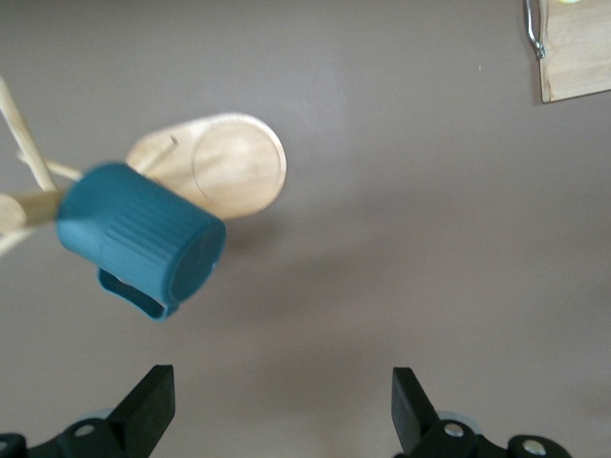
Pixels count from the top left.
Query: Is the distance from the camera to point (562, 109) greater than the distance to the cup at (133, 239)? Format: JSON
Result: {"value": true}
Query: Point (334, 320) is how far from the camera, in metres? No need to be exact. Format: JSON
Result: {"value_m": 0.57}
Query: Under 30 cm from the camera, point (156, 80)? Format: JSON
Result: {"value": false}
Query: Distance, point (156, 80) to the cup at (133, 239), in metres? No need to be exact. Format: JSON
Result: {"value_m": 0.31}
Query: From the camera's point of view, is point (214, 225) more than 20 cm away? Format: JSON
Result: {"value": true}
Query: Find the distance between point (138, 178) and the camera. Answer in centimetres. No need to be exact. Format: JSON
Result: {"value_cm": 28}
